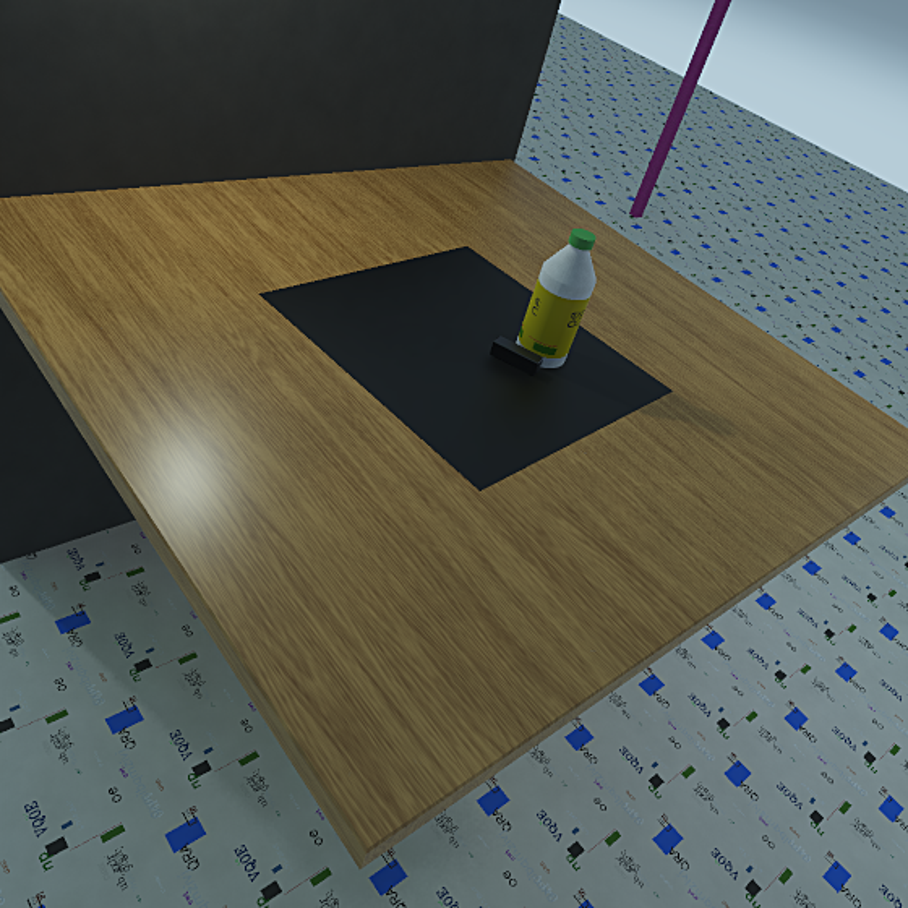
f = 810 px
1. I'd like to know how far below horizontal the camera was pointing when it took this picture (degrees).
Approx. 39 deg.
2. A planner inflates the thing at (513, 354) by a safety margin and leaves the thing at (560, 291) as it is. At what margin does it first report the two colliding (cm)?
Approx. 0.7 centimeters.
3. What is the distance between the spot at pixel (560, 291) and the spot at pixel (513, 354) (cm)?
Approx. 9.8 centimeters.
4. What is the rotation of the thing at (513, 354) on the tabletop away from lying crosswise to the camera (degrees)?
Approx. 29 deg.
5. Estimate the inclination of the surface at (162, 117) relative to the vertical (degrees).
Approx. 0 deg.
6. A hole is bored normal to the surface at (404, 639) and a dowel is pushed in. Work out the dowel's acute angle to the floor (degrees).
Approx. 90 deg.
